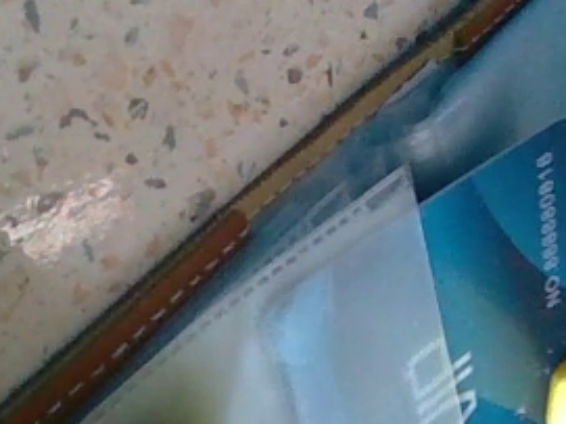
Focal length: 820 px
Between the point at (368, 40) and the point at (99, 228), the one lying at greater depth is the point at (368, 40).
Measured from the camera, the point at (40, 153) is 78 mm away.
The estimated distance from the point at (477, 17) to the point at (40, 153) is 70 mm.
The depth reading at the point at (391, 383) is 111 mm.
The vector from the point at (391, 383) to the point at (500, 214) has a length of 27 mm.
